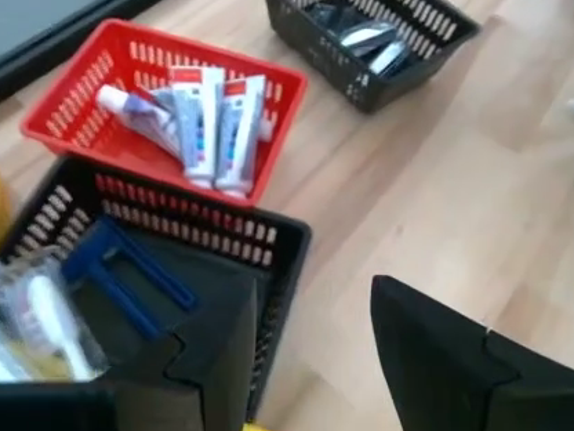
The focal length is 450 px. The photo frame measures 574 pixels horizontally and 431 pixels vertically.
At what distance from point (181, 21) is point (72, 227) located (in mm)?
227

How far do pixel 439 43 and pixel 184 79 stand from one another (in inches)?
8.55

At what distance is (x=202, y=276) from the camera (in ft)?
0.936

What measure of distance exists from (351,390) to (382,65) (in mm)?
260

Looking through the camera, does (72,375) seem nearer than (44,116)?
Yes

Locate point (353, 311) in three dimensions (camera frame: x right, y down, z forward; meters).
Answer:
(0.042, 0.062, 0.287)

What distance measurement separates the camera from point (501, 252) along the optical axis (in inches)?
12.57

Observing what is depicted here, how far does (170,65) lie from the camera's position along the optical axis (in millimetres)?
327

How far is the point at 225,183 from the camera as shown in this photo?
293 millimetres

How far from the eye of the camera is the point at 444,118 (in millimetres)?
377

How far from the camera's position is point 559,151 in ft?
1.220

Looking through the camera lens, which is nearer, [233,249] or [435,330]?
[435,330]

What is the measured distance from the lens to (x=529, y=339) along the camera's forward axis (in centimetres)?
29.0

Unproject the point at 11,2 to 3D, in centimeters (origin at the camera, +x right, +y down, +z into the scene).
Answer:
(-24.5, -18.9, 38.9)

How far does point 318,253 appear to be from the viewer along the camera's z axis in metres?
0.304

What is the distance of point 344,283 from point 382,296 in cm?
20.3
